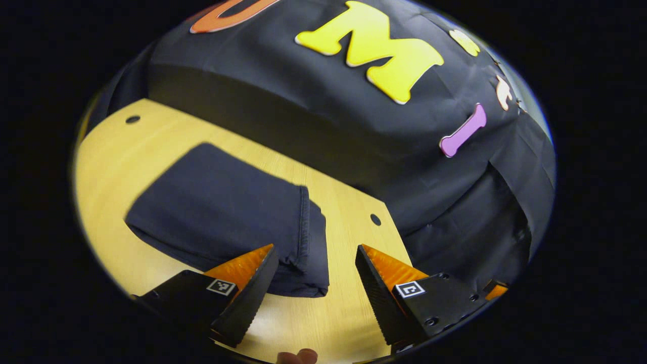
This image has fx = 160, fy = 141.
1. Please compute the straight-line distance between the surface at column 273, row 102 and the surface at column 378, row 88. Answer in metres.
They're about 0.264 m apart.
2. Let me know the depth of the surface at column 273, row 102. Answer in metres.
Depth: 0.333 m.
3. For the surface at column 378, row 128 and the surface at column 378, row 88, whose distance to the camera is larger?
the surface at column 378, row 128
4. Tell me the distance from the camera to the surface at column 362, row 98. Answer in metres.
Maybe 0.343 m.
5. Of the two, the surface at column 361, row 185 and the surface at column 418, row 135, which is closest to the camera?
It looks like the surface at column 418, row 135 is nearer.
